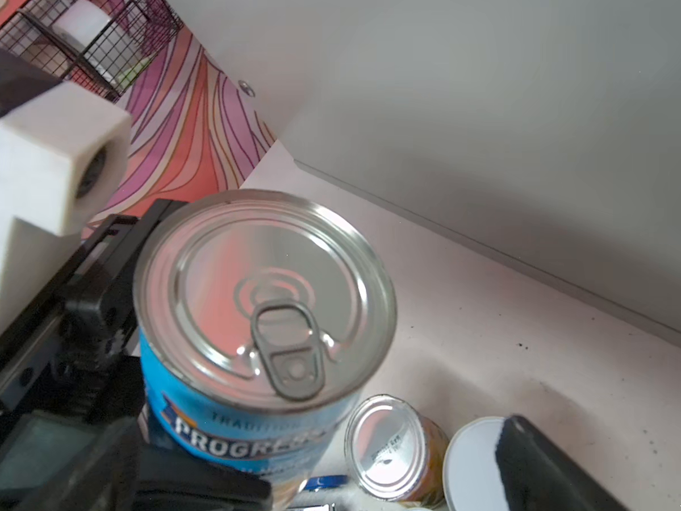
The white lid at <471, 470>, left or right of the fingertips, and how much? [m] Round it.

right by 0.10 m

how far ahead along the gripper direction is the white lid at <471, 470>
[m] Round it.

0.09 m

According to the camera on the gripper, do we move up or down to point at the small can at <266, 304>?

up

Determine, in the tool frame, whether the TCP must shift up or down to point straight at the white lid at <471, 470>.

down

